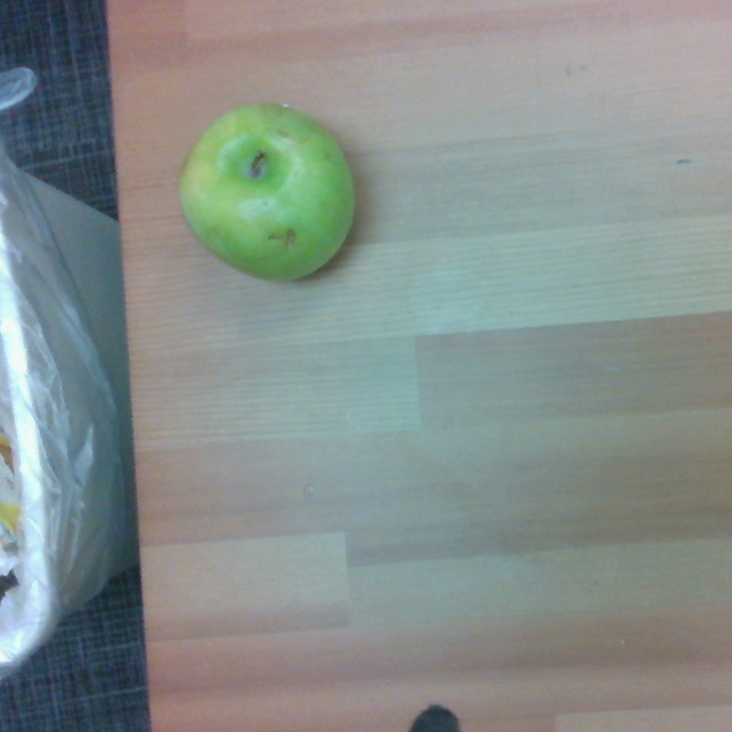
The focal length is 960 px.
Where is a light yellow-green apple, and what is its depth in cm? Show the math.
Position in the image: (267, 190)
Edges: (206, 129), (333, 255)
Size in pixels = √((333 - 206)² + (255 - 129)²) = 179 px
True size ≈ 7.1 cm
Distance from the camera = focal length × true size / size in pixels = 960 × 7.1 / 179 = 38.1 cm
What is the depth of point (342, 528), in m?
0.444
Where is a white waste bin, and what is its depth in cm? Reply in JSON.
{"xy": [32, 440], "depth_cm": 52.6}
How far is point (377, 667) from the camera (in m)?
0.441
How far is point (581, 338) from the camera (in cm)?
44.2
